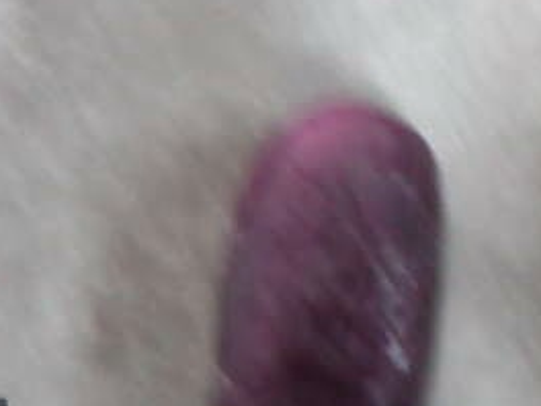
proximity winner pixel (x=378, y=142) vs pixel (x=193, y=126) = pixel (x=378, y=142)
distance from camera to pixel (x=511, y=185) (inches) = 7.7
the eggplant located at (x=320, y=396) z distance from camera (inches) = 6.3
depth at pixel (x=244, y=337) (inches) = 6.5
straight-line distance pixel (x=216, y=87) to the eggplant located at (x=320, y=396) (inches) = 3.2
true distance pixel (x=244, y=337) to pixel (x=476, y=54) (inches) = 3.3
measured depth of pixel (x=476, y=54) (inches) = 8.0
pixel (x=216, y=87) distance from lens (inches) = 8.3
